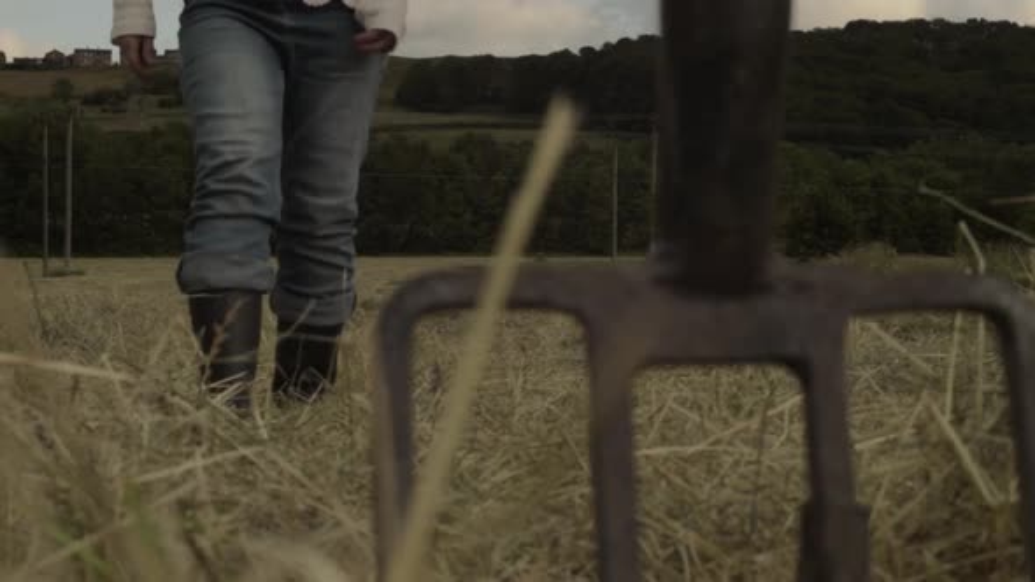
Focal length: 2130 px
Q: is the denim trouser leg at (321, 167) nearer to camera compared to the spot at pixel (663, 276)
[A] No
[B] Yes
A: A
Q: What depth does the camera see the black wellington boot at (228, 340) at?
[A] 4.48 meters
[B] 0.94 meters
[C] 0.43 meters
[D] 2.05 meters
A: A
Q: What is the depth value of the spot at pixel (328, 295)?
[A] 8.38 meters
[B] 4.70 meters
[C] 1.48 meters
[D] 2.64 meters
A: B
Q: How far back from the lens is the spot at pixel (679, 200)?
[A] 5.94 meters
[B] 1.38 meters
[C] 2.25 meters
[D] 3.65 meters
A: D
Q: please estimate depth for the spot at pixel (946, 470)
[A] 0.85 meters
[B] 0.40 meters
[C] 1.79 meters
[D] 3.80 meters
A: D
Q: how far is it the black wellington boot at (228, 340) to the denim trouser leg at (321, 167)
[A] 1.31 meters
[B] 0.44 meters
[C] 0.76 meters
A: B
